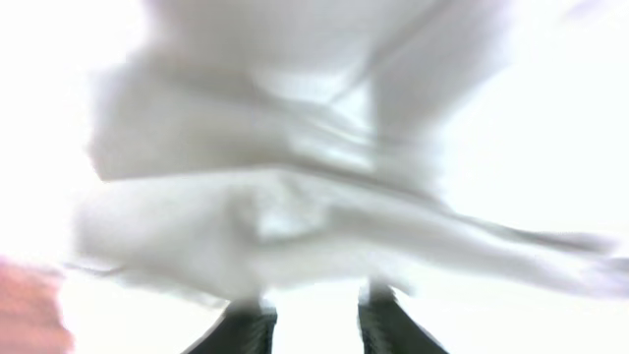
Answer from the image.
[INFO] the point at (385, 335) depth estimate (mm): 61
